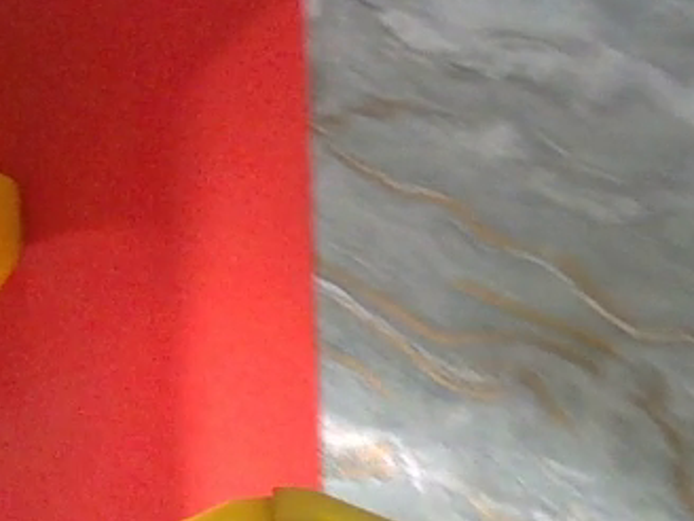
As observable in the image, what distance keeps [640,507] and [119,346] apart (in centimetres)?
8.9

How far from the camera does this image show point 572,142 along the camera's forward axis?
106 mm

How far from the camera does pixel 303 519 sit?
83 millimetres

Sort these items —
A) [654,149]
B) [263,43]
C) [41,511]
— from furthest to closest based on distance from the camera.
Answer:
[41,511] > [263,43] > [654,149]

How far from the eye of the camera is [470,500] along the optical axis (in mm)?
122

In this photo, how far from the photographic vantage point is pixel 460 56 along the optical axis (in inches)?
4.39

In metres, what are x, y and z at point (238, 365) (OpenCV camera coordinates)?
(-0.018, 0.018, 0.139)

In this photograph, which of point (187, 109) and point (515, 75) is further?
point (187, 109)

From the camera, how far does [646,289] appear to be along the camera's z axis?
105 millimetres

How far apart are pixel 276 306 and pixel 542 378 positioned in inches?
1.69

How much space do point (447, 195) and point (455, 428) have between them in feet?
0.110

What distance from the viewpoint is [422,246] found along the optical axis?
0.119 meters

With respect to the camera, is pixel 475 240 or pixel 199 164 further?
pixel 199 164

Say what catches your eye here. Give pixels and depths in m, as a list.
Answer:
- paper (94, 30): 0.139 m

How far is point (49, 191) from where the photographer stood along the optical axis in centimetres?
14.9

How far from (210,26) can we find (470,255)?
55mm

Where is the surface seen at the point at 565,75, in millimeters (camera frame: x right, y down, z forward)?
(27, -23, 105)

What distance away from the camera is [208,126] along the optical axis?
13.3 centimetres
